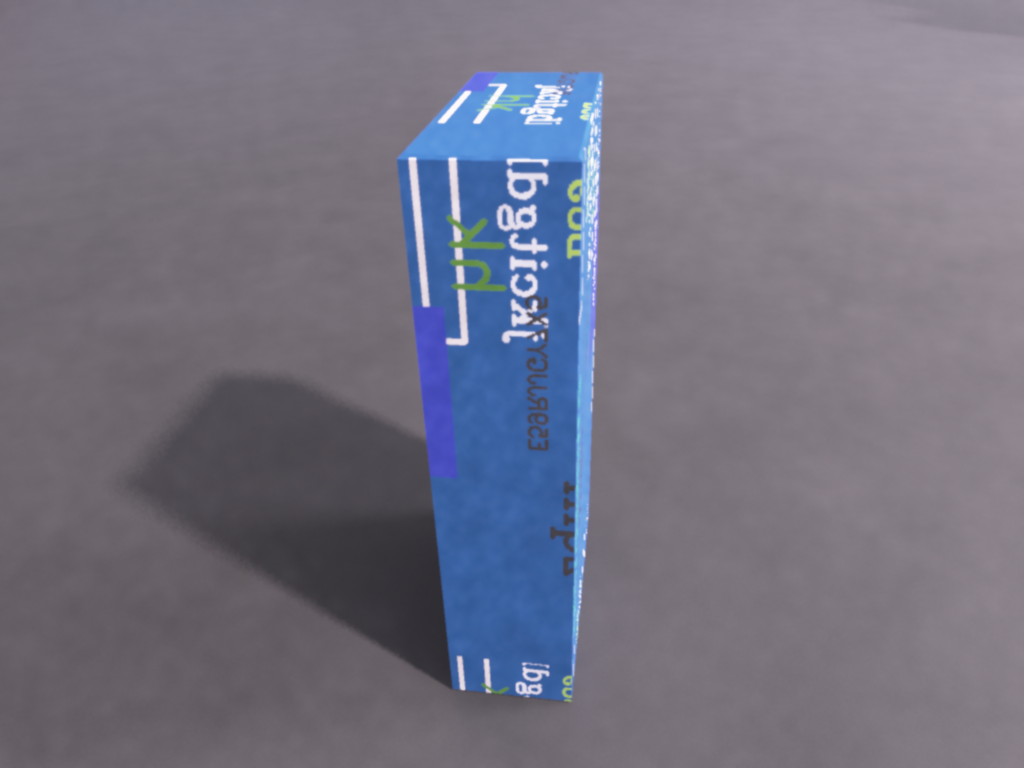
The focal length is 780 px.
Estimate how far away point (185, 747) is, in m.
0.243
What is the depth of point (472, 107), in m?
0.200
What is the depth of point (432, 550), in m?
0.313
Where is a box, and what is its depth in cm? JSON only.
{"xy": [508, 365], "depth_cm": 18.8}
